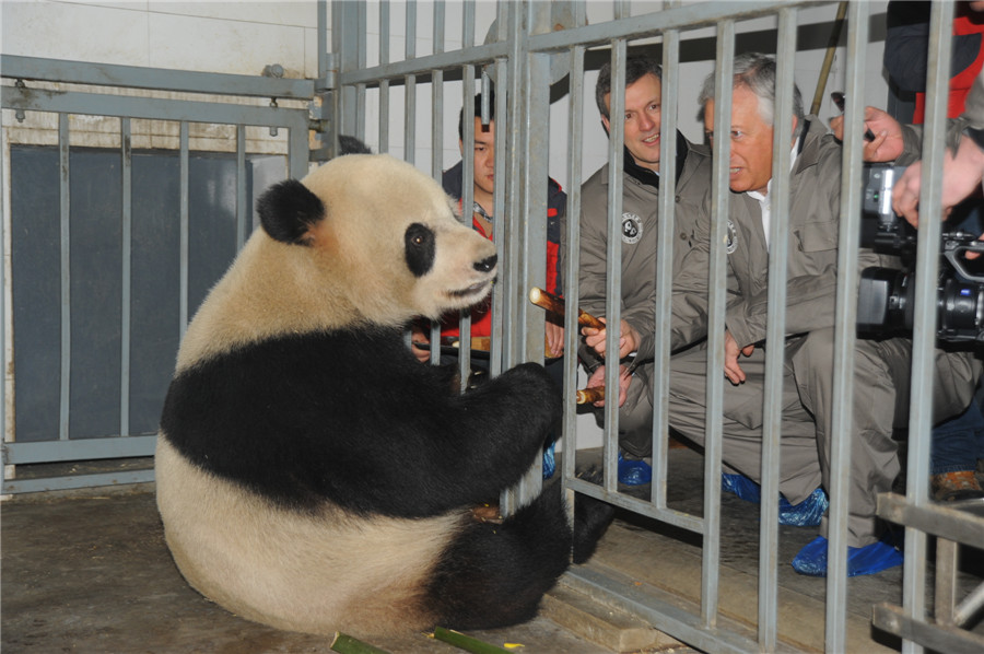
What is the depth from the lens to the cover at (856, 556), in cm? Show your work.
Opposite edges: (796, 554), (902, 564)
Actual size across the line of sight ≈ 19.9 cm
Apparent size = √((902 − 796)² + (564 − 554)²) = 106 px
Focal length ≈ 1370 px
Depth = focal length × actual size / apparent size = 1370 × 19.9 / 106 = 257.2 cm
